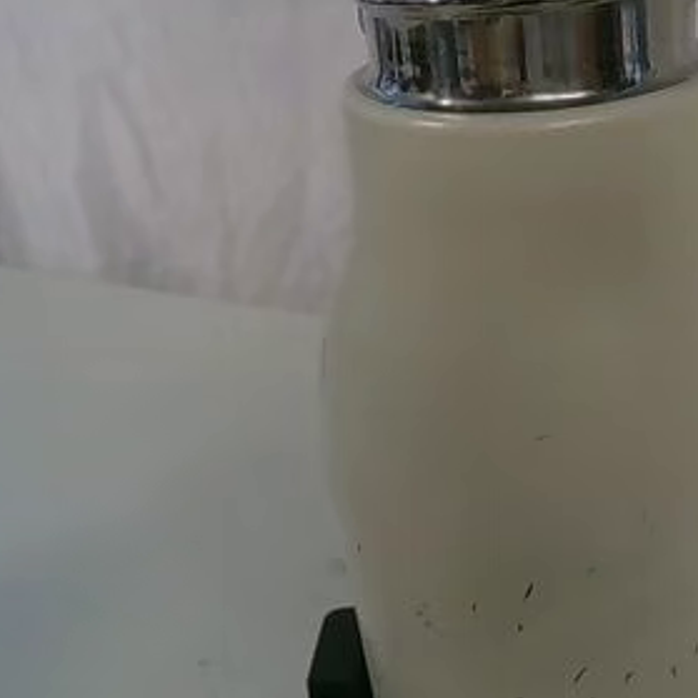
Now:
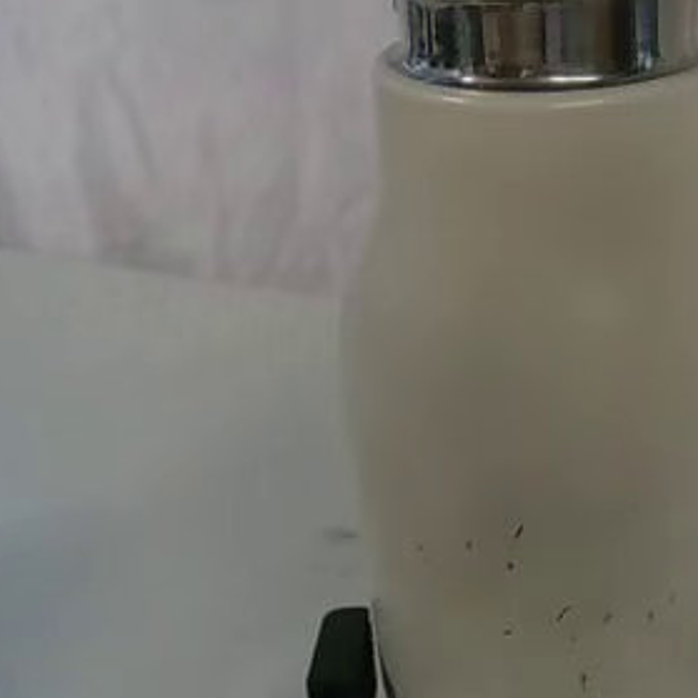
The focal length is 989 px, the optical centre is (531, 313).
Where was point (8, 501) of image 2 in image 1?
[6, 529]
